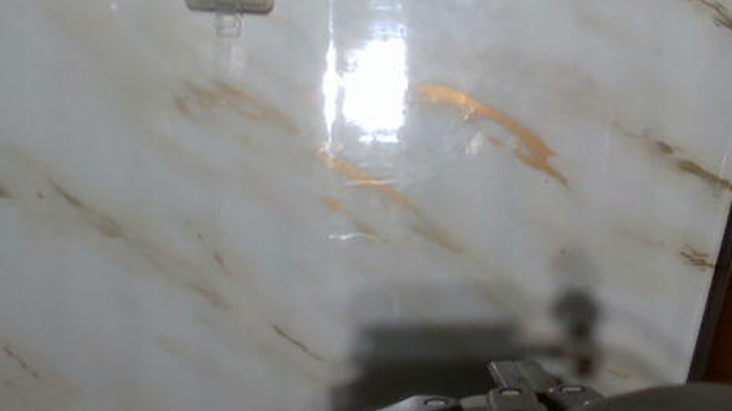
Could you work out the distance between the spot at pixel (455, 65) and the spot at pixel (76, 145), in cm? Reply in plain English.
About 23.5 cm apart.
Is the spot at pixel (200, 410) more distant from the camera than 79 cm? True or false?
False
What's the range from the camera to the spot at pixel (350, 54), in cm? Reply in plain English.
43.6 cm.
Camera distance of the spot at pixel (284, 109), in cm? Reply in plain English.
Somewhere near 43.7 cm.
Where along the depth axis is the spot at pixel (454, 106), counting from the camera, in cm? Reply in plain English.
Maybe 43.6 cm.
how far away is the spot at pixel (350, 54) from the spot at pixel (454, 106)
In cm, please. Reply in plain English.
Close to 7.1 cm.
